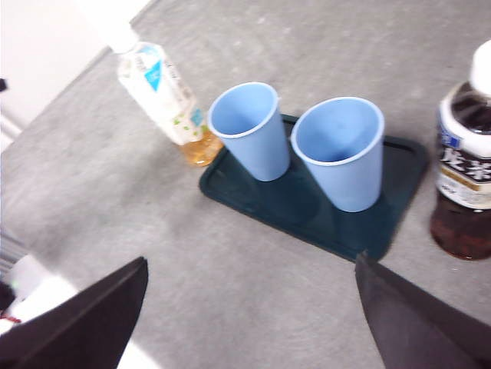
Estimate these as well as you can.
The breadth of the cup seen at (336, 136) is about 7.9 cm.
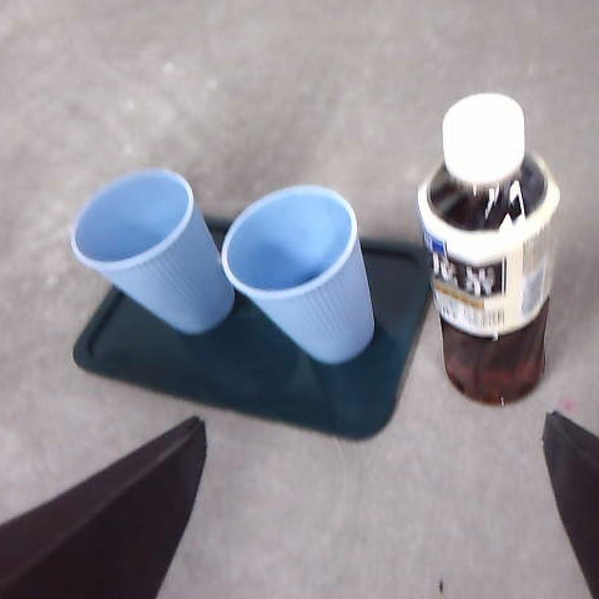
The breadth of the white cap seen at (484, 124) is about 3.0 cm.
